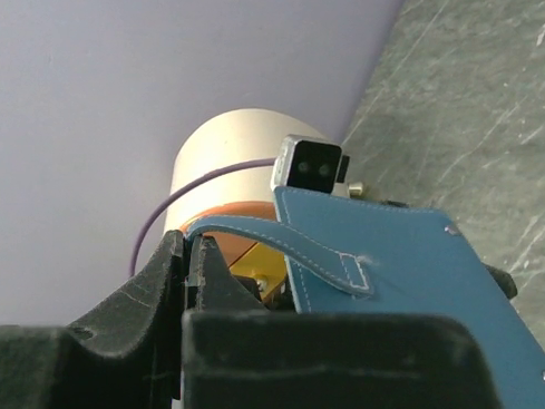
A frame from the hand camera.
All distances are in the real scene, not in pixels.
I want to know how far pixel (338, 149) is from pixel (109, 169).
About 15.8 in
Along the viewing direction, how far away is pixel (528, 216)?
About 19.4 in
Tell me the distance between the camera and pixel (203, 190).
About 21.5 in
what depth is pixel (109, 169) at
About 26.1 in
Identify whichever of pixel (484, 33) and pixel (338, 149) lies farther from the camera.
Pixel (484, 33)
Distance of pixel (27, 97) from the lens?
About 23.5 in
